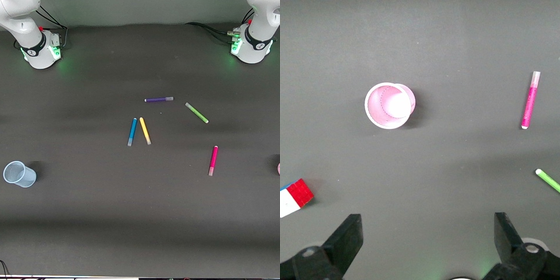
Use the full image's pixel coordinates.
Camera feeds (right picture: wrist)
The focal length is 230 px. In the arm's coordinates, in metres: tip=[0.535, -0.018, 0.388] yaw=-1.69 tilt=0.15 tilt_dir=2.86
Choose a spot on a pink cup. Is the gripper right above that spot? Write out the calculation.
Pink cup: pixel (389, 105)
Spot straight below the gripper: (442, 129)
Gap right in the image ≈ -0.124 m
Gap up in the image ≈ 0.063 m
Image right, in the arm's axes = (cos(yaw), sin(yaw)) = (cos(-1.69), sin(-1.69)) = (-0.119, -0.993)
Image up, in the arm's axes = (-sin(yaw), cos(yaw)) = (0.993, -0.119)
Move = gap right * image right + gap up * image up = -0.124 * (-0.119, -0.993) + 0.063 * (0.993, -0.119) = (0.077, 0.116) m
Goal = tip + move = (0.535, -0.018) + (0.077, 0.116) = (0.612, 0.098) m
Distance to move = sqrt(0.077^2 + 0.116^2) = 0.139 m
Lined up (within 0.02 m)? 0.139 >= 0.02, so no
